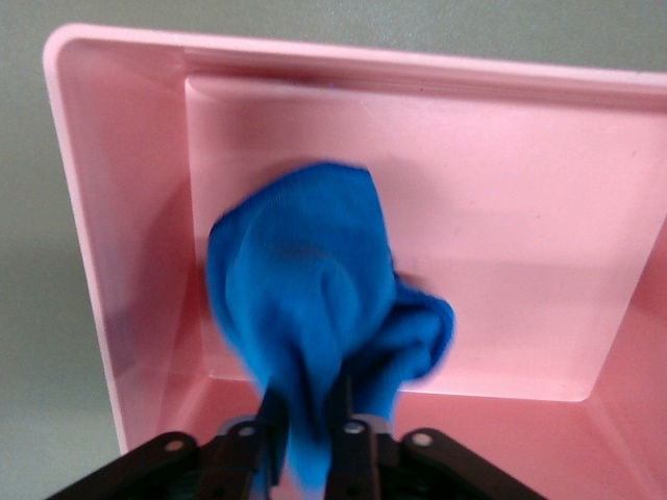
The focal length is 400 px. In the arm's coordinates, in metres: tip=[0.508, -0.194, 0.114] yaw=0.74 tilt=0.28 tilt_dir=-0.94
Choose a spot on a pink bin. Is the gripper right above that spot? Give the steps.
Pink bin: at (519, 174)
Spot straight below the gripper: (309, 398)
Gap right in the image: about 0.119 m
Gap up in the image: about 0.068 m
Image right, in the arm's axes = (cos(yaw), sin(yaw)) = (cos(0.74), sin(0.74)) = (0.738, 0.674)
Image up, in the arm's axes = (-sin(yaw), cos(yaw)) = (-0.674, 0.738)
Move = gap right * image right + gap up * image up = 0.119 * (0.738, 0.674) + 0.068 * (-0.674, 0.738) = (0.042, 0.130) m
Target = tip + move = (0.508, -0.194) + (0.042, 0.130) = (0.550, -0.064) m
Length of the move = sqrt(0.042^2 + 0.130^2) = 0.137 m
Lined up (within 0.02 m)? 0.137 >= 0.02, so no
